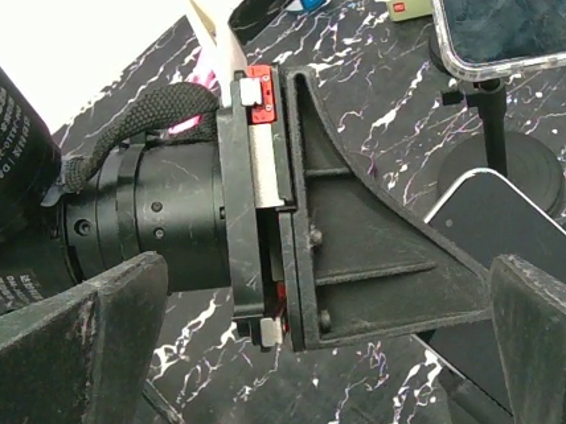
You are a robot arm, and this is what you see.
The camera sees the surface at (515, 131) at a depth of 52.9 centimetres.
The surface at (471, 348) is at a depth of 21.8 centimetres.
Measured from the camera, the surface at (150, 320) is 14.3 centimetres away.
